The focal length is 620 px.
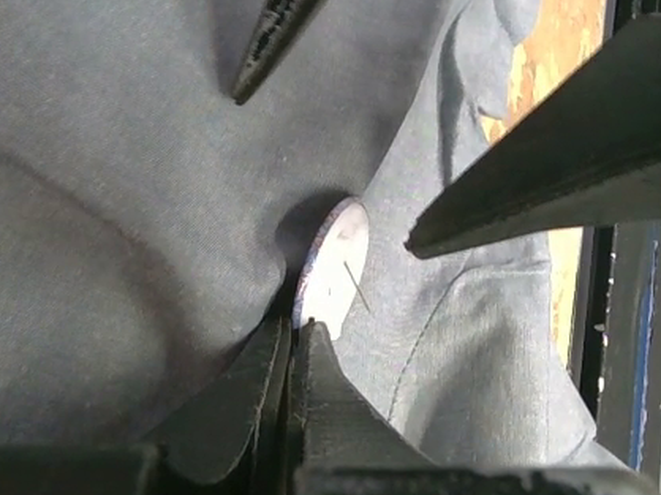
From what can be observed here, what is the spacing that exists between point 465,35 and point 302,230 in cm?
10.9

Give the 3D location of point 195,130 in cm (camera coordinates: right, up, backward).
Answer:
(-3.0, 2.6, -13.4)

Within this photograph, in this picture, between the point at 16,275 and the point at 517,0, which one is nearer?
the point at 16,275

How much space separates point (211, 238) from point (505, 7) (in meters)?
0.171

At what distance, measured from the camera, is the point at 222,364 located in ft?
0.453

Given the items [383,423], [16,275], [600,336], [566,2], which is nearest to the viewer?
[383,423]

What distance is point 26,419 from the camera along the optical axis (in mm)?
109

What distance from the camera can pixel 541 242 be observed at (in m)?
0.231

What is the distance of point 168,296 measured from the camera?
127mm

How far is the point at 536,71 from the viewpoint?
278 millimetres

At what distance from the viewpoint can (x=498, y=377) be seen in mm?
197

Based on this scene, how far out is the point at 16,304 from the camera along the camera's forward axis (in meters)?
0.107

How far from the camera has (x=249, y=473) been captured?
65 millimetres

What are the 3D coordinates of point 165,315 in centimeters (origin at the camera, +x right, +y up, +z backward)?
(-3.4, -1.4, -12.8)

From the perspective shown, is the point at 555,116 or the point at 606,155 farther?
the point at 555,116

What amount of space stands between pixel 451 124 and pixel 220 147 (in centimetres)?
10.0

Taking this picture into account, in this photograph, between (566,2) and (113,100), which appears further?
(566,2)

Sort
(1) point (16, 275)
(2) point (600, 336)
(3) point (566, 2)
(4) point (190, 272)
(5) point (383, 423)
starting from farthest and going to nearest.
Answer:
(2) point (600, 336) → (3) point (566, 2) → (4) point (190, 272) → (1) point (16, 275) → (5) point (383, 423)

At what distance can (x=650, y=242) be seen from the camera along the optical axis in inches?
15.47

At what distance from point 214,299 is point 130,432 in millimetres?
31

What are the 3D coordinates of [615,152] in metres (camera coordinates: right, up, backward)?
(0.049, 0.016, -0.104)

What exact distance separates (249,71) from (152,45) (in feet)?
0.068

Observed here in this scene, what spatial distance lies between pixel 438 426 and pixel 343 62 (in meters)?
0.117
